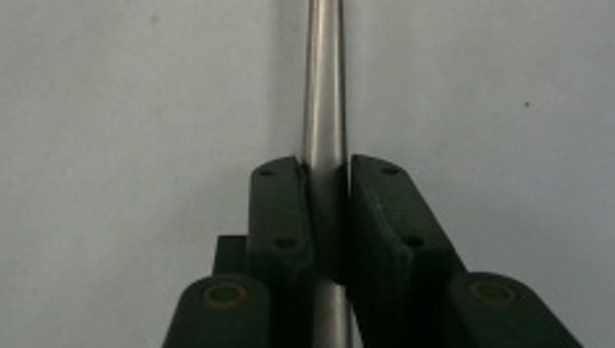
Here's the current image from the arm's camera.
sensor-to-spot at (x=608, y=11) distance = 12.0 centimeters
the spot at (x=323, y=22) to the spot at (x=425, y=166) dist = 3.6 centimeters
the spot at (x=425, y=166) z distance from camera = 11.8 centimeters
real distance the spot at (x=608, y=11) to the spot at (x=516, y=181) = 4.0 centimeters
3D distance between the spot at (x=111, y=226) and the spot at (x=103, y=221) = 0.2 centimeters
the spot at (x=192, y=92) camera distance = 11.3 centimeters
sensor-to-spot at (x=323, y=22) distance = 11.3 centimeters
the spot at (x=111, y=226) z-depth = 11.3 centimeters
